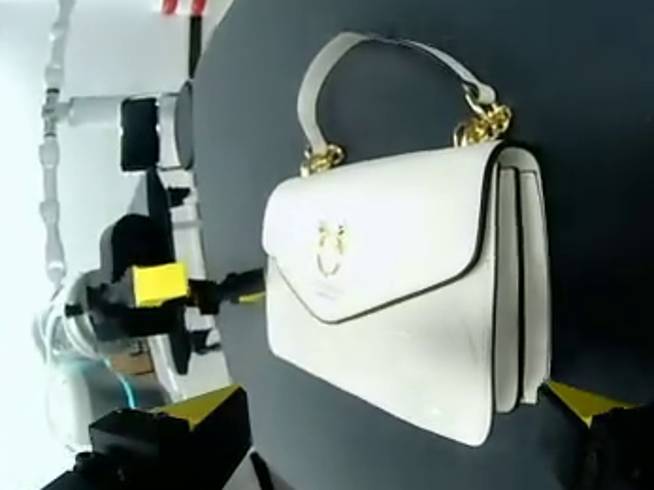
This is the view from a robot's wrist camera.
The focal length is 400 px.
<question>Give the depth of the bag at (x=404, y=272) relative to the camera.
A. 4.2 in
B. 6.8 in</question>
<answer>B.</answer>
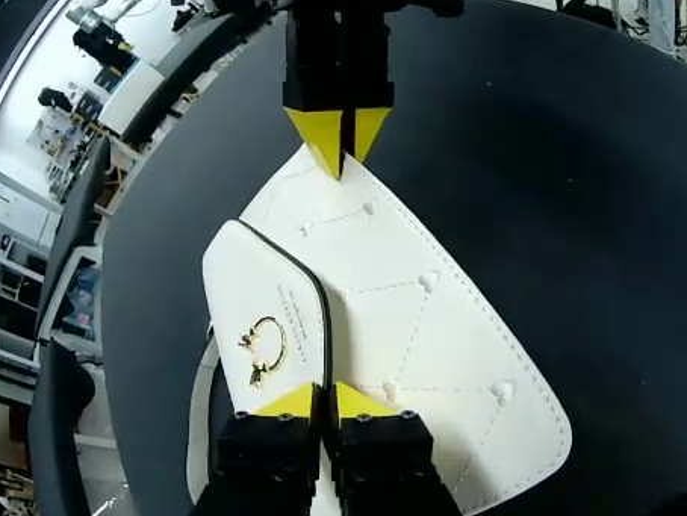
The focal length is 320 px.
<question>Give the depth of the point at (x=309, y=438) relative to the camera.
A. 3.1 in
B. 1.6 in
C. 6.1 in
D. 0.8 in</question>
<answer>A.</answer>
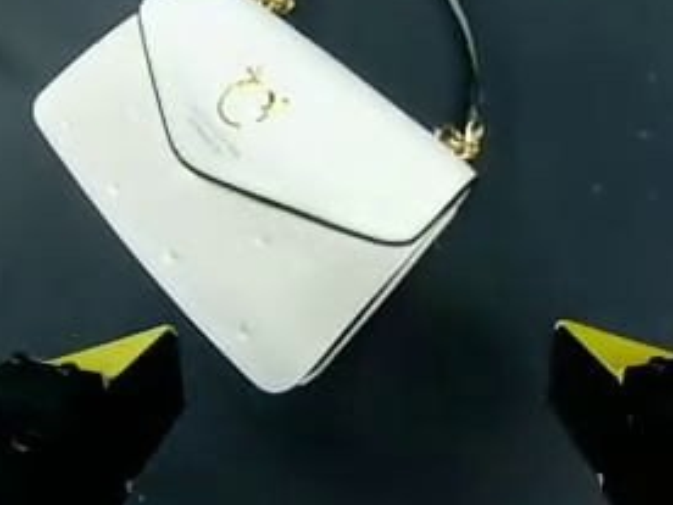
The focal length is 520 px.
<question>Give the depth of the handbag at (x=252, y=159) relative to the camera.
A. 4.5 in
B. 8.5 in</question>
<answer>B.</answer>
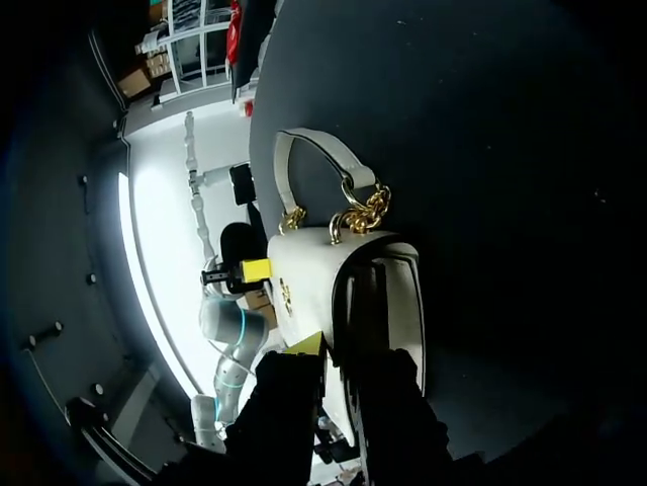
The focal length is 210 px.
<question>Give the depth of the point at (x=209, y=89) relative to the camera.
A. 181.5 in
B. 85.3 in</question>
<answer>B.</answer>
